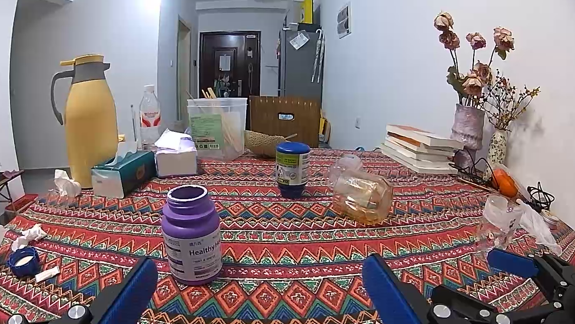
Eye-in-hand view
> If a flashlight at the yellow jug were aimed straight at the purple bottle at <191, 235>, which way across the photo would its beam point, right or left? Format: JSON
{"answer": "right"}
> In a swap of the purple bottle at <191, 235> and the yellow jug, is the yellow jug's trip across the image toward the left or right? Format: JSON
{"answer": "right"}
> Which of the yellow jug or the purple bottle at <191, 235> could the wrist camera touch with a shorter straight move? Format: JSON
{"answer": "the purple bottle"}
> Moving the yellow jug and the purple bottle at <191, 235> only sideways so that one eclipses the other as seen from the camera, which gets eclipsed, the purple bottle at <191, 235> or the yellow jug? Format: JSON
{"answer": "the yellow jug"}
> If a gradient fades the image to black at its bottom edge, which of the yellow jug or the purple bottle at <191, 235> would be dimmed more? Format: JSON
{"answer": "the purple bottle"}
